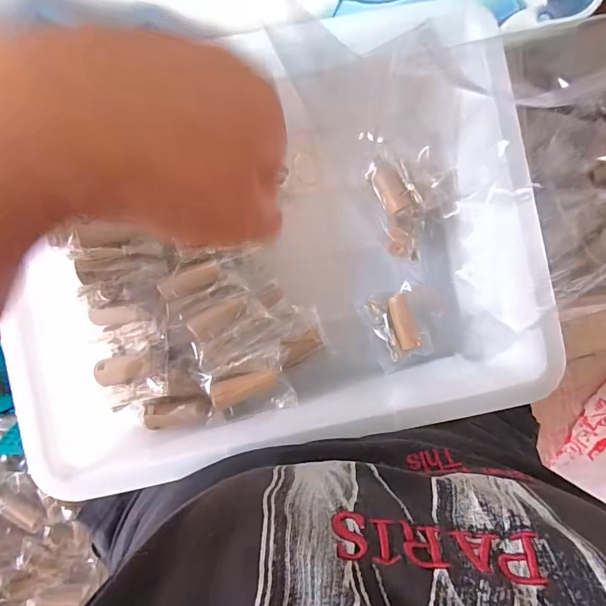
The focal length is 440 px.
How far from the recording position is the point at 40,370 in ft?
1.004

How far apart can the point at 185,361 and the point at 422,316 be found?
21.4 cm

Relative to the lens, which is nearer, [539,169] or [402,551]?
[402,551]

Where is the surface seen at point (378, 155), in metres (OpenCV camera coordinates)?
(0.064, -0.123, 0.372)

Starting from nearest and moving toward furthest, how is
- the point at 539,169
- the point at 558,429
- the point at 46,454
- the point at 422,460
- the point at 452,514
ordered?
the point at 452,514, the point at 422,460, the point at 46,454, the point at 539,169, the point at 558,429

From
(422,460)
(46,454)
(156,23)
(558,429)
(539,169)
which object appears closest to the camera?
(422,460)

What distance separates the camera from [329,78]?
35.9 cm

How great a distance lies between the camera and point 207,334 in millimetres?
346

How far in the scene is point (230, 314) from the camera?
13.82 inches

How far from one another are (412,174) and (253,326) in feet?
0.621

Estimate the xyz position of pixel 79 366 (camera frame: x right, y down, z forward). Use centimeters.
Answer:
(-17.1, 4.9, 34.0)

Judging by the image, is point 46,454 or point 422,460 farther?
point 46,454

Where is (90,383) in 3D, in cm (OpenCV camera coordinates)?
(-16.6, 6.3, 34.6)

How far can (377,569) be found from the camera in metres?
0.168

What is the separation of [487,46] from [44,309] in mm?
363

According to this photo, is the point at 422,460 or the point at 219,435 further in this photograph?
the point at 219,435

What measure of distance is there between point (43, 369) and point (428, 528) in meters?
0.269

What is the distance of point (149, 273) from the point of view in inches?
13.45

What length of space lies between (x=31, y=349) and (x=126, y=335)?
6.7cm

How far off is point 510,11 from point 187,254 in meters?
0.310

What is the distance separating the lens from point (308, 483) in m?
0.206

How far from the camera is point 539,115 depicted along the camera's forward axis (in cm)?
57.6

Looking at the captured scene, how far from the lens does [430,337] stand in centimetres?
40.2
